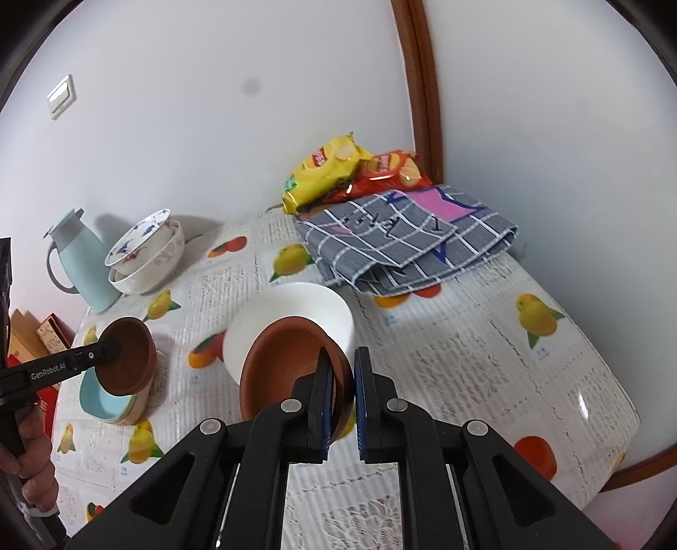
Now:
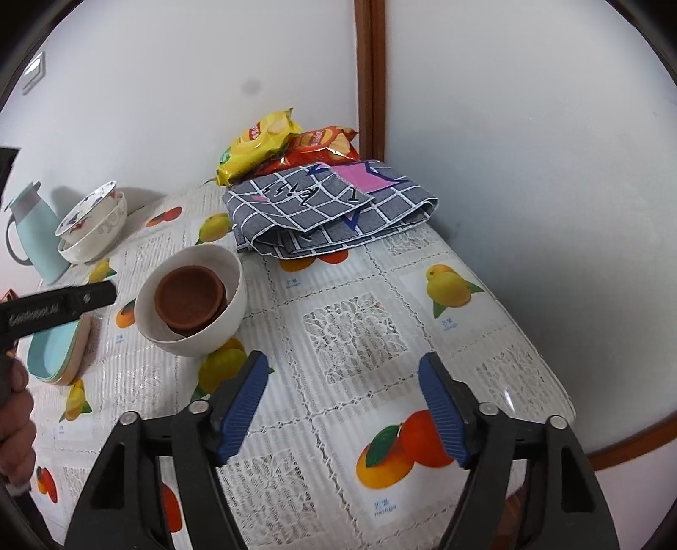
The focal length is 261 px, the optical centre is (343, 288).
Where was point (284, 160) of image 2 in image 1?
[352, 186]
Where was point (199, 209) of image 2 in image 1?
[267, 239]
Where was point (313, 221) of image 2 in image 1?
[405, 255]
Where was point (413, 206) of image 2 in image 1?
[497, 236]
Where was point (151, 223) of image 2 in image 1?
[213, 254]
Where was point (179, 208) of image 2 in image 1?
[243, 238]
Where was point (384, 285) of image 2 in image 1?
[481, 318]
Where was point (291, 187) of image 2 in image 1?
[372, 217]
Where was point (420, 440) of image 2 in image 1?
hidden
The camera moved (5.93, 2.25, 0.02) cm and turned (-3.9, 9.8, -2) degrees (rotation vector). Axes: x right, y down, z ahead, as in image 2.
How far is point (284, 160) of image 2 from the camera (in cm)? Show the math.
Match in image 1: (352, 186)
Lens distortion: too large to triangulate
Estimated depth ≈ 43.1 cm
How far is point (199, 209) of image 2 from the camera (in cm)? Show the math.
Match in image 1: (267, 239)
Lens distortion: too large to triangulate
Estimated depth ≈ 41.3 cm
